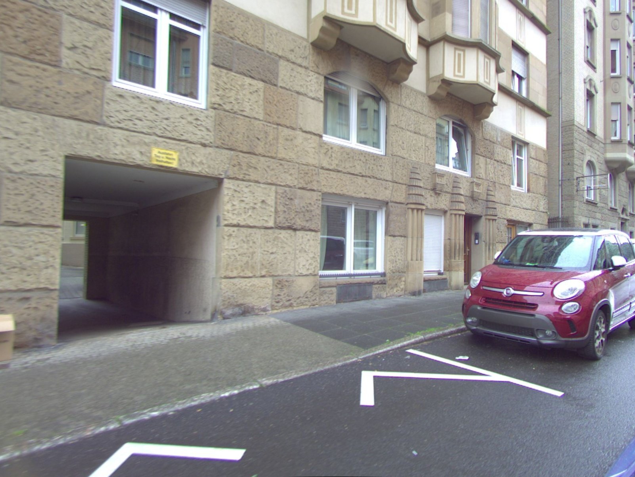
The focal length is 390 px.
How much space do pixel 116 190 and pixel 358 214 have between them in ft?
17.9

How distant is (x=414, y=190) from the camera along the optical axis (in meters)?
9.50

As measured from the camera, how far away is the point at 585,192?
17223 millimetres

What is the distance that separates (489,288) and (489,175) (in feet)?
25.4

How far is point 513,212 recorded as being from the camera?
13.0 m

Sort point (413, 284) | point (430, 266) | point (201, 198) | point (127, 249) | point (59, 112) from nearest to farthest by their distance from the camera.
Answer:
point (59, 112) → point (201, 198) → point (413, 284) → point (430, 266) → point (127, 249)

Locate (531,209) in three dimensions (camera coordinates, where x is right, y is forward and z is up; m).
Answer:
(7.65, 13.72, 0.99)

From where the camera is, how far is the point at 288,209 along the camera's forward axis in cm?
743

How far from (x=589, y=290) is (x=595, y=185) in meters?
17.7

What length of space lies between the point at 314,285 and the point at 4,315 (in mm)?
4666

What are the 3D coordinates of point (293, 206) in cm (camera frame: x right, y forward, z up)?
(-46, 748, 59)

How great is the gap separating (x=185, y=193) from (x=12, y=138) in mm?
3344

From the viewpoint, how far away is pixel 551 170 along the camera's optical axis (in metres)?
17.5

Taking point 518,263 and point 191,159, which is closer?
point 518,263

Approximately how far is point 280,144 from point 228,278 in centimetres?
253

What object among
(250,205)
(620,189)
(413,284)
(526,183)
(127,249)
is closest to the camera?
(250,205)

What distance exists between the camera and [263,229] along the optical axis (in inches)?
280

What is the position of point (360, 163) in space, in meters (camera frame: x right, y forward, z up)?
(0.94, 8.56, 1.56)

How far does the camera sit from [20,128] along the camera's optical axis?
5012mm

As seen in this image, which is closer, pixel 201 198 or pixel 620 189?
pixel 201 198

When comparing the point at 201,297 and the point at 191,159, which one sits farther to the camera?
the point at 201,297

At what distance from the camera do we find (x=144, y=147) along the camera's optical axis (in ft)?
19.3

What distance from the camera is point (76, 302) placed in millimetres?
12711
